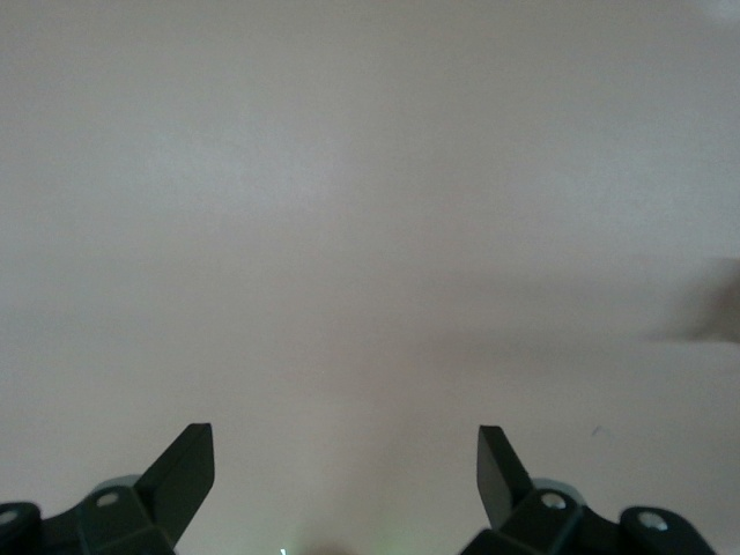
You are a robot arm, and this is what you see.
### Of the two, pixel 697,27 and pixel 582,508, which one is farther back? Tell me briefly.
Farther: pixel 697,27

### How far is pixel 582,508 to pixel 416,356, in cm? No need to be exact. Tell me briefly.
Straight line: 55 cm.

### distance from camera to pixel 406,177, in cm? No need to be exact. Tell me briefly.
Maybe 62 cm.

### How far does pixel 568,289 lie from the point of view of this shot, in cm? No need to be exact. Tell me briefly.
The depth is 63 cm.

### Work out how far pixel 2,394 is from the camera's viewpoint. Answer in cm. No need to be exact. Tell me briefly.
Approximately 68 cm.

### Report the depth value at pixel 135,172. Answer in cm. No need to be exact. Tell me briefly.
I'd say 63 cm.

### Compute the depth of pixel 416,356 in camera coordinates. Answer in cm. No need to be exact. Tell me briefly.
It's 65 cm away.

